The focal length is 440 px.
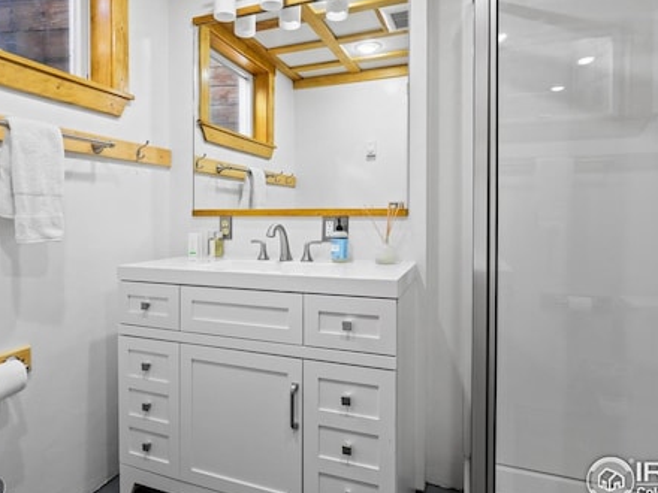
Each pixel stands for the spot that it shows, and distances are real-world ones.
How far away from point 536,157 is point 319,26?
39.3 inches

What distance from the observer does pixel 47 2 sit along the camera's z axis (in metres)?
1.57

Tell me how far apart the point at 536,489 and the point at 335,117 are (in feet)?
4.99

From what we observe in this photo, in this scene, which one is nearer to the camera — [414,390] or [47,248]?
[47,248]

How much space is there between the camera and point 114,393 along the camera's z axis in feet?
6.00

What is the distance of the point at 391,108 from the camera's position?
1.74 metres

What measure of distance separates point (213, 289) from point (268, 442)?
52 cm

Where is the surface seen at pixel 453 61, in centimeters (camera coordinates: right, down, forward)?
(49, -74, 175)

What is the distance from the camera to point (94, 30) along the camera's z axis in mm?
1707

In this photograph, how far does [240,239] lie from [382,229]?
650 mm

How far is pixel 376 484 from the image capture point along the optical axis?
134 cm

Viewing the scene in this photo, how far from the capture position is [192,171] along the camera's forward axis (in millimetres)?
2025

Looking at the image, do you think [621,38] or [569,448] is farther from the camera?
[569,448]

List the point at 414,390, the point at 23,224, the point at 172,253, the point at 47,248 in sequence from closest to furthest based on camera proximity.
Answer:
the point at 23,224 → the point at 47,248 → the point at 414,390 → the point at 172,253

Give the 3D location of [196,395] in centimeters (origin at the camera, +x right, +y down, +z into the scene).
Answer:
(-46, 51, 151)

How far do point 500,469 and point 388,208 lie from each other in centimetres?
96

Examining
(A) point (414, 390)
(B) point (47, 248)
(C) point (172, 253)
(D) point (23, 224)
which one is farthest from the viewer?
(C) point (172, 253)

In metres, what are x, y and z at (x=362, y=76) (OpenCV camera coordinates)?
(0.13, -0.69, 1.74)

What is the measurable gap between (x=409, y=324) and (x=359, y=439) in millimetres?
411

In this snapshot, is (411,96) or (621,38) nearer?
(621,38)

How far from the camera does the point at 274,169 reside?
1.91 meters

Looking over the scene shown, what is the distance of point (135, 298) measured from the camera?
1.57m

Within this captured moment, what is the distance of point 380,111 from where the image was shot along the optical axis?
1.75 metres
